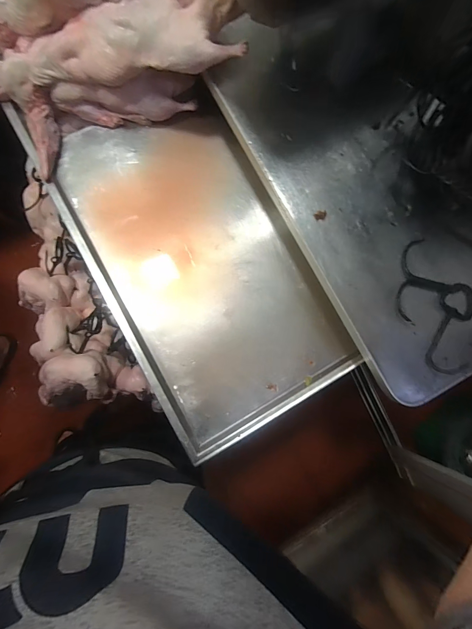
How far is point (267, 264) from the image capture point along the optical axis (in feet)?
2.028

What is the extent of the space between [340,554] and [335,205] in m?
1.156

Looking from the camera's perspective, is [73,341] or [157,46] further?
[73,341]

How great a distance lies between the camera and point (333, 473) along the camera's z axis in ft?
4.001

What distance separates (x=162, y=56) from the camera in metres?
0.505

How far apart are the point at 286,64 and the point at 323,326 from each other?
0.498m

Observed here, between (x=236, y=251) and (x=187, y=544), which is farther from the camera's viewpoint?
(x=236, y=251)

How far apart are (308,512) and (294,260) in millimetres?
1023

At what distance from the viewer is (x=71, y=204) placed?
58.2 cm

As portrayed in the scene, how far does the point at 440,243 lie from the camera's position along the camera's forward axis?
53.7cm

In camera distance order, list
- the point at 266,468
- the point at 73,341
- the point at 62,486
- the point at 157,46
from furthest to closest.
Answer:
1. the point at 266,468
2. the point at 73,341
3. the point at 157,46
4. the point at 62,486

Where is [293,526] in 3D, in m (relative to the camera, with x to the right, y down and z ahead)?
(0.211, 0.785, 1.116)

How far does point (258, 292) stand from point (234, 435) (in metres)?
0.278

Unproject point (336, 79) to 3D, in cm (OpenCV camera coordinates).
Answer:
(18.1, -42.5, 55.0)

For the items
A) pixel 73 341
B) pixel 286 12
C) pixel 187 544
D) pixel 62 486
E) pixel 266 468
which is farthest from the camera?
pixel 266 468

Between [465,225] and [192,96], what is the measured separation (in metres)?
0.579

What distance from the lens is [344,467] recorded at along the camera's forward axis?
123.3cm

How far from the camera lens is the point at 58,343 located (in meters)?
0.728

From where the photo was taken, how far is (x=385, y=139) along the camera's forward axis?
22.41 inches

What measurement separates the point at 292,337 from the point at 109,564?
478 millimetres

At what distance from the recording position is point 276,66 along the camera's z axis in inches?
22.27

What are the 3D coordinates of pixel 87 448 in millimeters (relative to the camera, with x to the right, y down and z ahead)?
(-212, 190, 426)
